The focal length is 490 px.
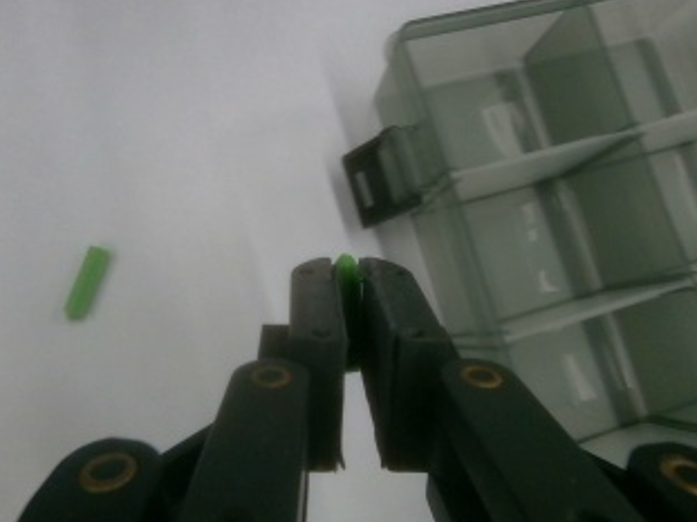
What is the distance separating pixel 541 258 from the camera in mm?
189

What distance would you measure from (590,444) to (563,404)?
16mm

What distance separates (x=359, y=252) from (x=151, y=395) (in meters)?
0.087

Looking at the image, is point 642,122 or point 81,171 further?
point 642,122

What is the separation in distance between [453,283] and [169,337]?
9.5 centimetres

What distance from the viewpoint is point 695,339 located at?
15.6 cm

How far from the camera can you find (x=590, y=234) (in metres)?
0.189

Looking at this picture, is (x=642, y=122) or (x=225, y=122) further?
(x=642, y=122)

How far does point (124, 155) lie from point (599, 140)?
0.508ft

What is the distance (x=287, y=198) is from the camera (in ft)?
0.575

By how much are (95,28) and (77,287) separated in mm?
97

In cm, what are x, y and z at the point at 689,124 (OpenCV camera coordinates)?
(11.1, -4.5, 17.1)

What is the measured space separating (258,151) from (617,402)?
15.9 centimetres

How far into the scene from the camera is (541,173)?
0.175 m

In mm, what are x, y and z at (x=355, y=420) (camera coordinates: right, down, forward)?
(2, 54, 167)

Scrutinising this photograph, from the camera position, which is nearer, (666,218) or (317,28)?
(666,218)

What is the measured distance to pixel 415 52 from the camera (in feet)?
0.533

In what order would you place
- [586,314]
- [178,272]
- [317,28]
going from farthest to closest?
[317,28]
[178,272]
[586,314]

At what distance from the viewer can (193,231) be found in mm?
167

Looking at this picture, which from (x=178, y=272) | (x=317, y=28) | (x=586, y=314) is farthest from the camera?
(x=317, y=28)

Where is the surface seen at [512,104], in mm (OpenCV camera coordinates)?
(63, -61, 196)

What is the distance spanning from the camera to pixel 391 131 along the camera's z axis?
154mm

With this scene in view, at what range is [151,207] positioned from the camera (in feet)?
0.544
